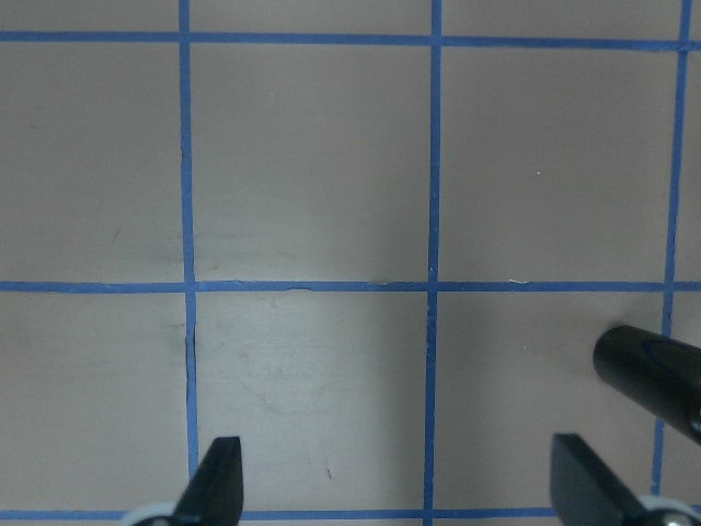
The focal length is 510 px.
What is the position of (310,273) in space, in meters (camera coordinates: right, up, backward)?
(-0.044, -0.011, -0.502)

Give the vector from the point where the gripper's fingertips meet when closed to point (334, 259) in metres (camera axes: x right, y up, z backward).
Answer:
(-0.032, 0.061, -0.341)

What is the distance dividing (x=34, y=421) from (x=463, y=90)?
0.54 metres

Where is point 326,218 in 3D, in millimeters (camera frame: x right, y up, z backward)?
(-28, 43, -498)

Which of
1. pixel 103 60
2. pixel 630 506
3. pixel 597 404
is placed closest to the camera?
pixel 630 506

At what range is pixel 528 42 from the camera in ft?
1.60

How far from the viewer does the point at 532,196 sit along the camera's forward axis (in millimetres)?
501

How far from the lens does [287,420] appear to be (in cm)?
51.4

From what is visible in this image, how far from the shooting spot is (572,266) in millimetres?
508

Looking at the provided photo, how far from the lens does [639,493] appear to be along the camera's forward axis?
0.53 m

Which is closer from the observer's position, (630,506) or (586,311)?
(630,506)

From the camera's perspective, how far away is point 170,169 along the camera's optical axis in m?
0.49

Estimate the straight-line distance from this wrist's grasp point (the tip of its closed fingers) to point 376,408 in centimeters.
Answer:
36.6

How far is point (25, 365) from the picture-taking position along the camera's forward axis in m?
0.50

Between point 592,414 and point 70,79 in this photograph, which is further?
point 592,414

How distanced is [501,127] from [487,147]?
0.075 feet

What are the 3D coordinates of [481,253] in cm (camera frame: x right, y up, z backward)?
(12.5, 0.8, -50.5)

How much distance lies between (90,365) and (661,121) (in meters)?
0.61

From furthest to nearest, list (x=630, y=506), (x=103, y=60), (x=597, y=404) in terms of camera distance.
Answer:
(x=597, y=404)
(x=103, y=60)
(x=630, y=506)

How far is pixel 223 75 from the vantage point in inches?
19.05

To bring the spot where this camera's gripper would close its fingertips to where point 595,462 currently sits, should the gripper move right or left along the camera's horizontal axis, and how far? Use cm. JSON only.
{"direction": "right", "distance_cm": 4.8}

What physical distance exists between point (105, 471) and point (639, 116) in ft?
2.10

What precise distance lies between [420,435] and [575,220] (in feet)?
0.88

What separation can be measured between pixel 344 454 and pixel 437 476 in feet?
0.33

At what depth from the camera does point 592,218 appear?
1.655 ft

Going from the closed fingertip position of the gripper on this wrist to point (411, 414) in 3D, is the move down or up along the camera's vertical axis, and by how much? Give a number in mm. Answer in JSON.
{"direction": "down", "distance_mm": 97}
